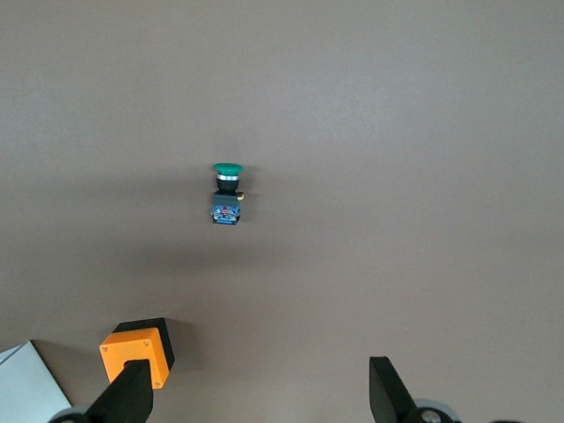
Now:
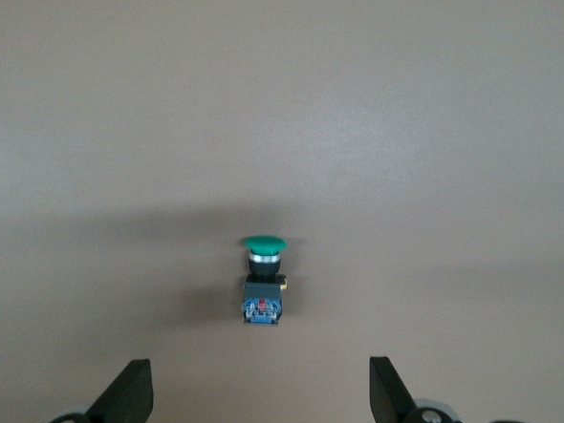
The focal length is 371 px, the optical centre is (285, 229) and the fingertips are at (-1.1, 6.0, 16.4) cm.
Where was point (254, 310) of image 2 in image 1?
[219, 214]
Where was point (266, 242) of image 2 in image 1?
[229, 166]
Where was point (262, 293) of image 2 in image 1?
[225, 202]
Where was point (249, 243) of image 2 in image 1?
[217, 167]
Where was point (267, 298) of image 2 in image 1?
[228, 206]
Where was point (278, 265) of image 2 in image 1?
[237, 183]
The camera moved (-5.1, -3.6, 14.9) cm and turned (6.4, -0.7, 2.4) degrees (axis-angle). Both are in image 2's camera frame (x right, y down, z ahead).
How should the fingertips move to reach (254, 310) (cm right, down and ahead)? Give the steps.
In image 1: (219, 214)
Lens distortion: small
Corrected for the turn = (219, 214) rotated by (-6.4, 0.7, -2.4) degrees = (224, 258)
Parallax in y = 258 - 310 = -52 px
Pixels from centre = 258 - 229 = 29 px
Depth = (focal length × move down - pixels from centre × move ahead) / parallax = (371 × (-3.6) - 29 × 14.9) / (-52) = (-1335.6 - 432.1) / (-52) = -1767.7 / (-52) = 34.0 cm
Right of the camera = (x - centre x) × depth / focal length = (254 - 285) × 34.0 / 371 = -2.8 cm
Down from the camera = (y - centre y) × depth / focal length = (310 - 229) × 34.0 / 371 = 7.4 cm
Offset = (right, down, depth) - fingertips = (-2.8, 7.4, 34.0) - (-1.1, 6.0, 16.4) = (-1.7, 1.4, 17.6) cm
Between the fingers? no
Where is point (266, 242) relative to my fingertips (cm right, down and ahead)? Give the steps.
In image 1: (229, 166)
Lens distortion: small
Corrected for the turn = (229, 166) rotated by (-6.4, 0.7, -2.4) degrees = (233, 210)
Parallax in x = 233 - 266 = -33 px
Pixels from centre = 233 - 285 = -52 px
Depth = (focal length × move right - pixels from centre × move ahead) / parallax = (371 × (-5.1) - (-52) × 14.9) / (-33) = (-1892.1 - (-774.8)) / (-33) = -1117.3 / (-33) = 33.9 cm
Right of the camera = (x - centre x) × depth / focal length = (266 - 285) × 33.9 / 371 = -1.7 cm
Down from the camera = (y - centre y) × depth / focal length = (242 - 229) × 33.9 / 371 = 1.2 cm
Offset = (right, down, depth) - fingertips = (-1.7, 1.2, 33.9) - (-1.1, 6.0, 16.4) = (-0.6, -4.8, 17.5) cm
Between the fingers? no
